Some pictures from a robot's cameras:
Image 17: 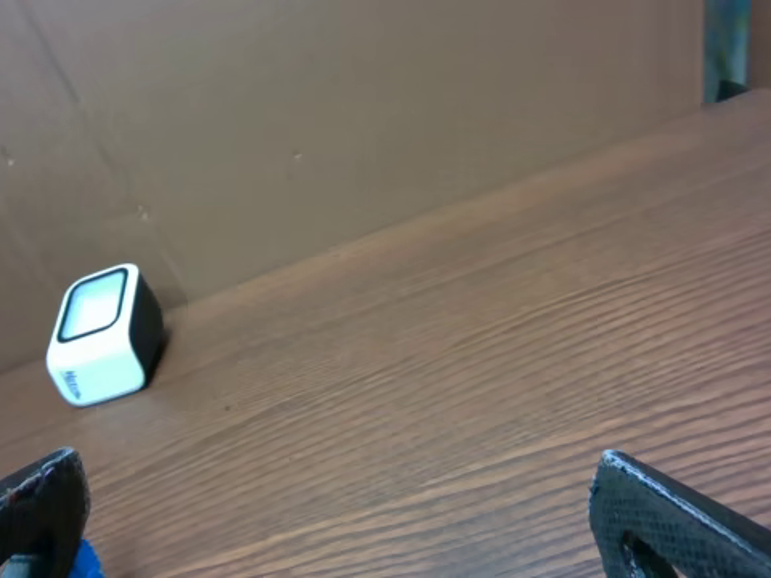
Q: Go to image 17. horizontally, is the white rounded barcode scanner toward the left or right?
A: left
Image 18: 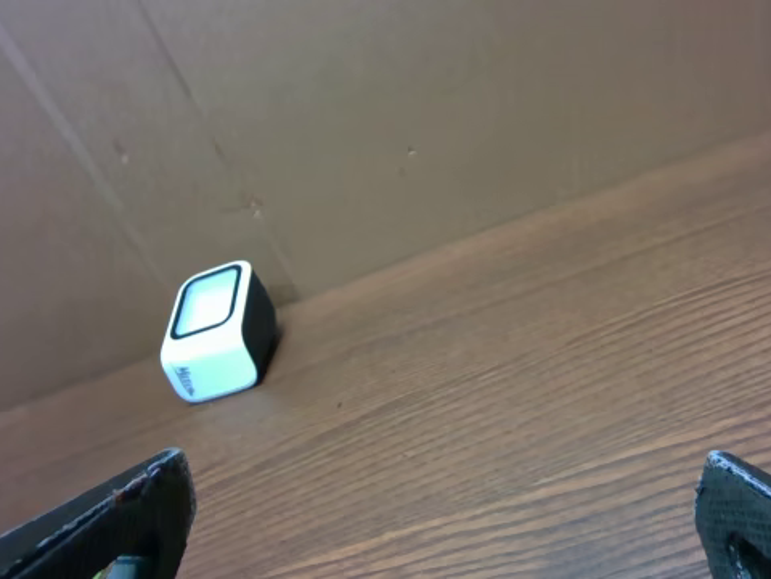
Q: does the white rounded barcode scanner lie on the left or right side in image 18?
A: left
